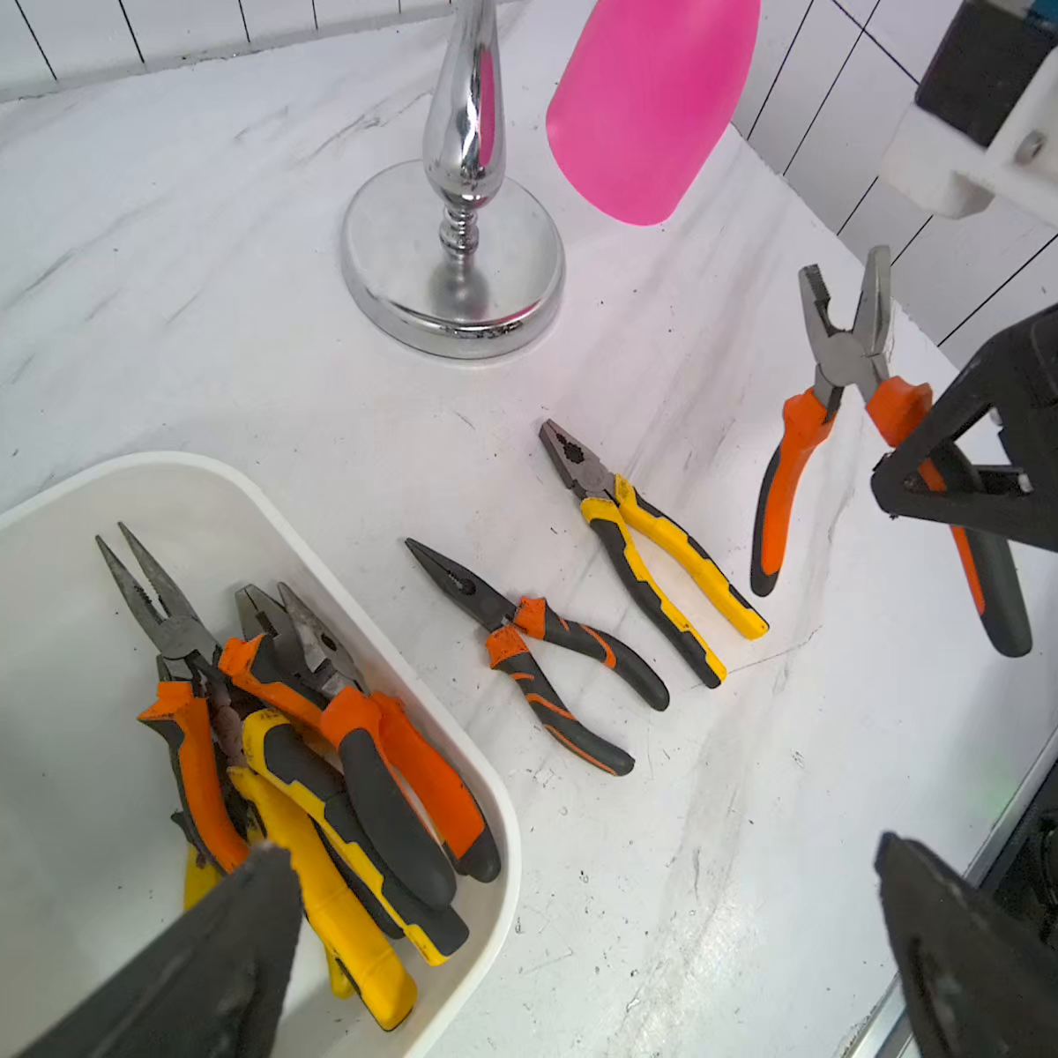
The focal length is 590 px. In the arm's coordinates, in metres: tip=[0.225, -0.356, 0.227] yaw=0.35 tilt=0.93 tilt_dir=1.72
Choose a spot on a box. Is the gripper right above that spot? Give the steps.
Box: pixel (209, 468)
Going straight down, the gripper lands at: (474, 842)
Error right in the picture ≈ -0.122 m
Error up in the picture ≈ 0.135 m
Picture right, in the arm's axes = (cos(yaw), sin(yaw)) = (cos(0.35), sin(0.35)) = (0.939, 0.343)
Picture up, in the arm's axes = (-sin(yaw), cos(yaw)) = (-0.343, 0.939)
Move = error right · picture right + error up · picture up = -0.122 · (0.939, 0.343) + 0.135 · (-0.343, 0.939) = (-0.161, 0.085) m
New position = tip + move = (0.225, -0.356) + (-0.161, 0.085) = (0.064, -0.271) m
Distance to move = √((-0.161)² + 0.085²) = 0.182 m
Lined up (within 0.02 m)? 0.182 ≥ 0.02, so no
